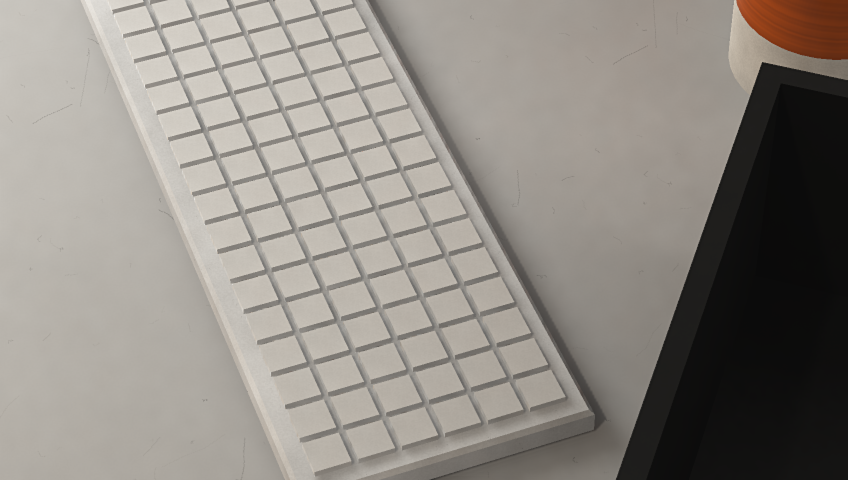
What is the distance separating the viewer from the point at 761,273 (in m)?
1.097

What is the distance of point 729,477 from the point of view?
102.2 cm

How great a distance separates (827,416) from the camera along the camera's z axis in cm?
104.3

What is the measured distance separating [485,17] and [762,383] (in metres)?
0.265

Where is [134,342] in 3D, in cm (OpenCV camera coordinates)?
(-12.6, 4.5, 107.9)

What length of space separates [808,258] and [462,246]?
0.152 m

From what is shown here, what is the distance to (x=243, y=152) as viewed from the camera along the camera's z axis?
1135mm

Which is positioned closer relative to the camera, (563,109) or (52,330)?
(52,330)

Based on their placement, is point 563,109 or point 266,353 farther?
point 563,109

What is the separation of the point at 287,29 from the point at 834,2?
0.264 m

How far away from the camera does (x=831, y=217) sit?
105.8cm

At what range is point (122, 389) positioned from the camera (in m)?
1.060

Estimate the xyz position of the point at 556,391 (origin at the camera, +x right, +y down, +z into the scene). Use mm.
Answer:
(56, 63, 1036)

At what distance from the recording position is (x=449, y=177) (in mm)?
1127

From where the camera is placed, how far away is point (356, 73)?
1.171 metres

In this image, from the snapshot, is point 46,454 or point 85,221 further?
point 85,221

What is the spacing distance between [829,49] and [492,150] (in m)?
0.162
